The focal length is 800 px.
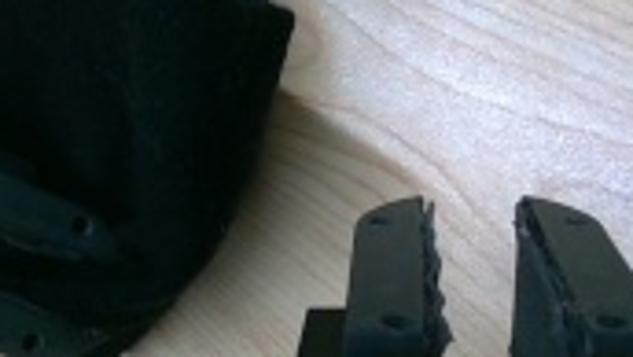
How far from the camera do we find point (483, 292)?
0.423ft

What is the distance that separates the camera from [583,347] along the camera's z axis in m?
0.068

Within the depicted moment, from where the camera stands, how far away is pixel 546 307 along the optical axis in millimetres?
77

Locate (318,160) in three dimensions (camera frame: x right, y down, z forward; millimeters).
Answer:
(1, -3, 151)

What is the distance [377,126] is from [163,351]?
0.058 meters

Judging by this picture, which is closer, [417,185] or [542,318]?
[542,318]

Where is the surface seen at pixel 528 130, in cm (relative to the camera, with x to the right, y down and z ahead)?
(3.6, -0.8, 13.4)

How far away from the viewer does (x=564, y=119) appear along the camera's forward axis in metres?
0.132

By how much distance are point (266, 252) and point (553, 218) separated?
72 mm

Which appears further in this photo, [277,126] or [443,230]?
[277,126]

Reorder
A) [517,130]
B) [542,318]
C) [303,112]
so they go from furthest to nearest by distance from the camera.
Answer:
[303,112], [517,130], [542,318]

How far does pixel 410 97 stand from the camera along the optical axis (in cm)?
14.6

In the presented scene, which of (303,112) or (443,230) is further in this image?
(303,112)

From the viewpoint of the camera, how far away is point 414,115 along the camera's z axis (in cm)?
14.5

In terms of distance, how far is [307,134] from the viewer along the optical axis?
15.4 cm

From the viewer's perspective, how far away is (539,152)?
13.2cm

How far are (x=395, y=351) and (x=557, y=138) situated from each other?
0.073m

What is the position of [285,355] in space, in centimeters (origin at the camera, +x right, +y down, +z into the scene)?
(-0.5, 3.1, 14.2)

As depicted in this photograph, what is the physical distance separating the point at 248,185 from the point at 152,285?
27mm

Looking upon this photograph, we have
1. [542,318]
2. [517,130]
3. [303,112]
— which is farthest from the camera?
[303,112]

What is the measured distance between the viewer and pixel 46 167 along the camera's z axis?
0.456 ft

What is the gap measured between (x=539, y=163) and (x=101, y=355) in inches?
3.28
